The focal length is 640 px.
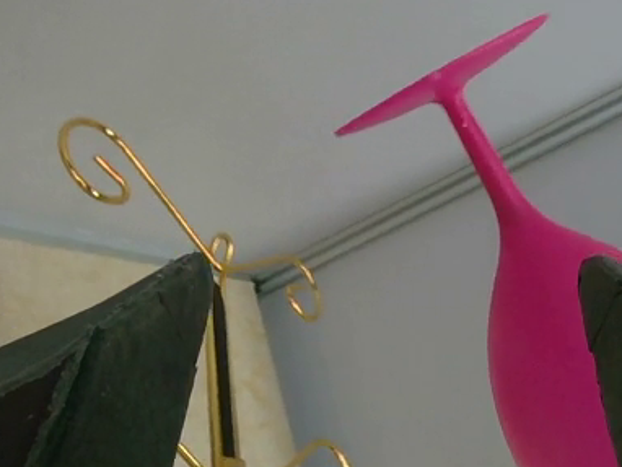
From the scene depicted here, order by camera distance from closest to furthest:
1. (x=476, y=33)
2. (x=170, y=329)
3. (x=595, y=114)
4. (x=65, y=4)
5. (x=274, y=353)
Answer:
(x=170, y=329) < (x=65, y=4) < (x=476, y=33) < (x=595, y=114) < (x=274, y=353)

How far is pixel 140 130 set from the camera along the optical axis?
604mm

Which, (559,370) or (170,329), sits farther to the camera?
(559,370)

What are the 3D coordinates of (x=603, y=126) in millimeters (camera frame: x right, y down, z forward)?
(390, -143, 802)

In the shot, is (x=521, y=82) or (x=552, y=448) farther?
(x=521, y=82)

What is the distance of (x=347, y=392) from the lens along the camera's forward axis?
933mm

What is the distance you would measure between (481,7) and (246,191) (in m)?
0.35

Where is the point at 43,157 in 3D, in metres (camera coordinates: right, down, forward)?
(-0.241, -0.071, 0.604)

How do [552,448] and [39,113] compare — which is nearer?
[552,448]

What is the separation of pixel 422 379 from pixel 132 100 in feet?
1.77

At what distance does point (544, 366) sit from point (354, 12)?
41.0 centimetres

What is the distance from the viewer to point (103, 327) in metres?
0.10

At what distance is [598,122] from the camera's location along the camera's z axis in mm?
795

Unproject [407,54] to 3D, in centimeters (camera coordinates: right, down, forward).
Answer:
(9.4, -17.4, 60.2)

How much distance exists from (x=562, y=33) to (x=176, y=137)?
1.350 ft

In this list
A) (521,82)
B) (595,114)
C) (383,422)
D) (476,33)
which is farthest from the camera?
(383,422)

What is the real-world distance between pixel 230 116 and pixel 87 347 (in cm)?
54.0

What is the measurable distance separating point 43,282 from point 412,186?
47.4 cm

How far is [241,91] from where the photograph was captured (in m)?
0.59

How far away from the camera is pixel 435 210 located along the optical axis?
907mm

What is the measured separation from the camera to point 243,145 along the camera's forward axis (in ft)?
2.21

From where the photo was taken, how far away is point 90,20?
18.47 inches

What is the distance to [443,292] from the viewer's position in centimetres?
88.2
